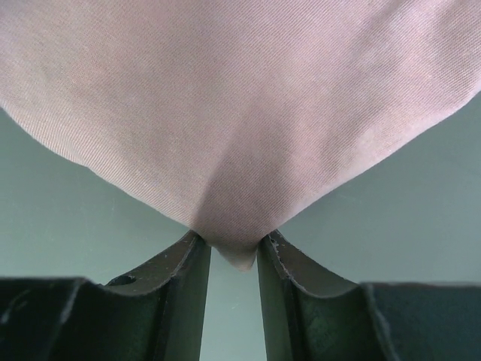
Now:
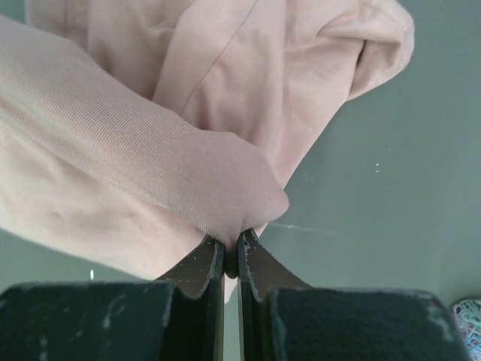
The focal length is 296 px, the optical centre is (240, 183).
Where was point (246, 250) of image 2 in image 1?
on the gripper
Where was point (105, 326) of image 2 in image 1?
on the gripper
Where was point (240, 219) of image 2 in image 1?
moved
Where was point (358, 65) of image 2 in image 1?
out of view
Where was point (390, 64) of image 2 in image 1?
out of view
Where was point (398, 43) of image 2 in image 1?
out of view
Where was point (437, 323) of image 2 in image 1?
on the gripper
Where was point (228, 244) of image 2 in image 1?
on the gripper
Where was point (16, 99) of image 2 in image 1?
out of view
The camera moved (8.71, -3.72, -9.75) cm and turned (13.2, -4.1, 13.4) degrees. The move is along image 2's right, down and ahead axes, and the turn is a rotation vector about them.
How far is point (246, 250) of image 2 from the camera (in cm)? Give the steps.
Same point in image 1: it moves with the camera, so can't triangulate
Depth by eye ≈ 9.8 cm
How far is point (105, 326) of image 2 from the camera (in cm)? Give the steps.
Same point in image 1: it moves with the camera, so can't triangulate
Depth by eye ≈ 3.1 cm
